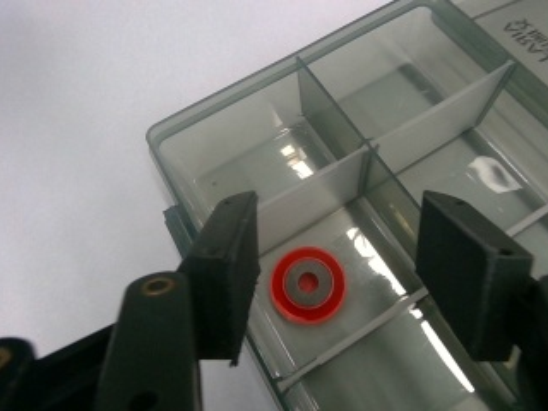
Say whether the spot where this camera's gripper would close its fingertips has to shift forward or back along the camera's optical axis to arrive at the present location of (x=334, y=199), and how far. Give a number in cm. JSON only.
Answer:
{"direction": "forward", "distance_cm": 3.4}

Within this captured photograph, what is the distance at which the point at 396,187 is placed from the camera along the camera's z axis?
11.9cm

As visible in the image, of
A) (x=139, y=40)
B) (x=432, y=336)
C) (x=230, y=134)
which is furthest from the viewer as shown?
(x=139, y=40)

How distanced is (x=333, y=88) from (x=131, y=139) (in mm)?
101

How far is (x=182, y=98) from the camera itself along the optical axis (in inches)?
7.58

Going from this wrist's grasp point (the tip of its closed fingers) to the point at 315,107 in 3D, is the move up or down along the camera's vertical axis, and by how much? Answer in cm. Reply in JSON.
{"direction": "up", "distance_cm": 4.6}

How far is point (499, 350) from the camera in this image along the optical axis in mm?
70

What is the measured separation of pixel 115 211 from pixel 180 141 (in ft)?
0.17

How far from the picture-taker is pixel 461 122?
0.15 metres

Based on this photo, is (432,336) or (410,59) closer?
(432,336)

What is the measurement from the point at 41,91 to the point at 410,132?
0.625 ft

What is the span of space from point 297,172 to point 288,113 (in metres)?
0.03

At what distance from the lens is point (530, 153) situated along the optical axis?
15.5cm

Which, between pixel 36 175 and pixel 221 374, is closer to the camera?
pixel 221 374

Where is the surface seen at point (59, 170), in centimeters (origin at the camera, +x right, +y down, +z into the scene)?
(-10.2, -1.7, 18.6)

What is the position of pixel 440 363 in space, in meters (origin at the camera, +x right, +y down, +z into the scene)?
(0.060, 0.057, 0.130)

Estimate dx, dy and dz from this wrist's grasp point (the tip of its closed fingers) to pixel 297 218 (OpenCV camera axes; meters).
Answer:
(-0.009, -0.002, 0.031)

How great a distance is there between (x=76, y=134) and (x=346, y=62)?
13.7 centimetres

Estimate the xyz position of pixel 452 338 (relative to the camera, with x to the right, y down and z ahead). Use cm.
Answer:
(6.6, 4.9, 13.2)

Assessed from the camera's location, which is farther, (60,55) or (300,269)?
(60,55)

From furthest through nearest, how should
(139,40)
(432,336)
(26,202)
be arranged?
(139,40) > (26,202) > (432,336)

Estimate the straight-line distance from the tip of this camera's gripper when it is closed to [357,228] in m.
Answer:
0.04

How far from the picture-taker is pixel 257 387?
13.7 centimetres

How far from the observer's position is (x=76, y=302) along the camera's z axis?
0.525ft

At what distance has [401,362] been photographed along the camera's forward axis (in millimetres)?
132

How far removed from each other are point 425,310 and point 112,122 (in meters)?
0.17

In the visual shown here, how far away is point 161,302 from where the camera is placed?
0.212 ft
